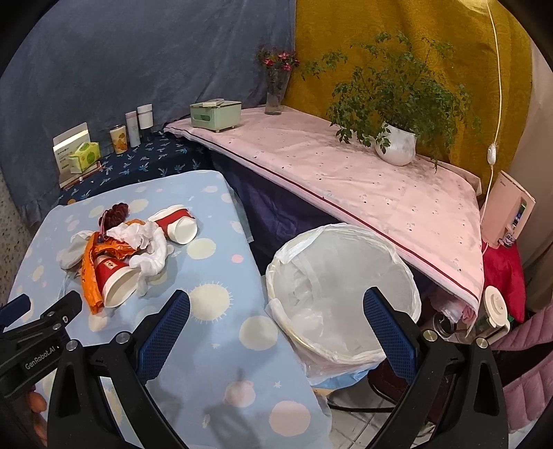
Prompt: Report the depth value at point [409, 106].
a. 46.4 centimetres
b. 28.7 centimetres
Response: a. 46.4 centimetres

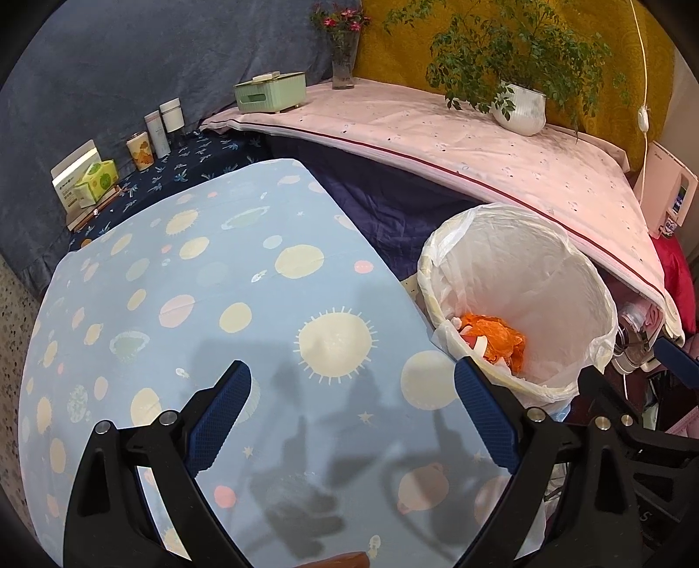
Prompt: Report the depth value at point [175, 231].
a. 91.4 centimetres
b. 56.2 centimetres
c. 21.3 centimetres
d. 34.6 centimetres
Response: d. 34.6 centimetres

